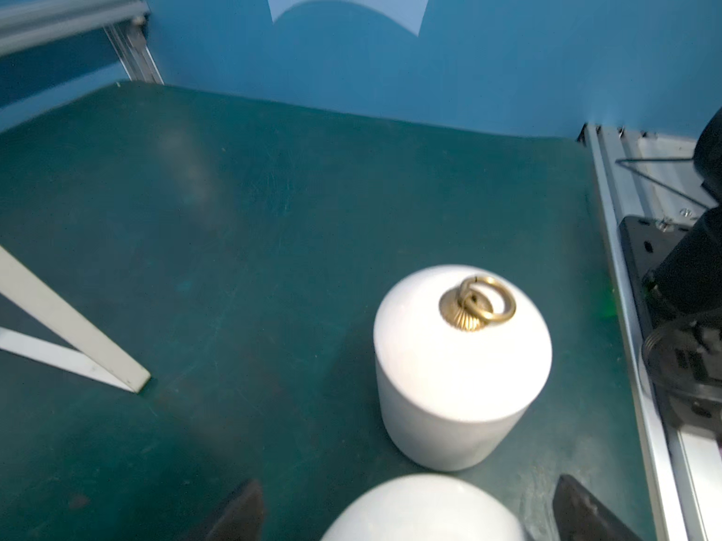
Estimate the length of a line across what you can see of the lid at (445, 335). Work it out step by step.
Real size: about 7.0 cm
Opposite edges: (381, 303), (543, 384)
Size in the image = sqrt((543 - 381)^2 + (384 - 303)^2) = 181 px
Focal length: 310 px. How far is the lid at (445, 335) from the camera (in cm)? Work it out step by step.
Distance from the camera = focal length * real size / size in the image = 310 * 7.0 / 181 = 12.0 cm
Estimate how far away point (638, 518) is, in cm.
15.9
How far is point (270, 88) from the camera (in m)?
0.484
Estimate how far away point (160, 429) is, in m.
0.174
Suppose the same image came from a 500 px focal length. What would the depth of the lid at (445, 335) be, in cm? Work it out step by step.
Distance from the camera = focal length * real size / size in the image = 500 * 7.0 / 181 = 19.3 cm
